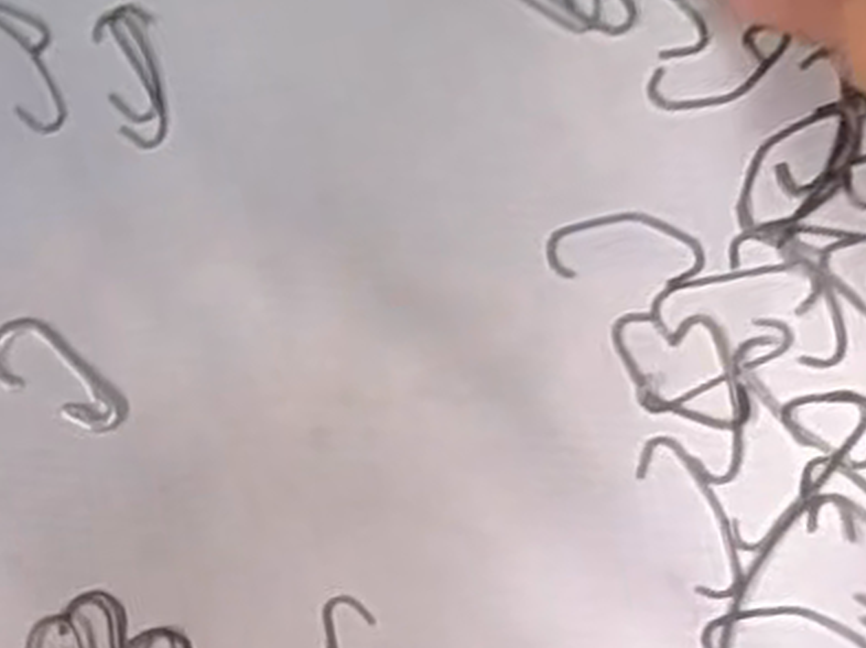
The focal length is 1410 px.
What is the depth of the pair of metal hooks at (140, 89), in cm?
35.5
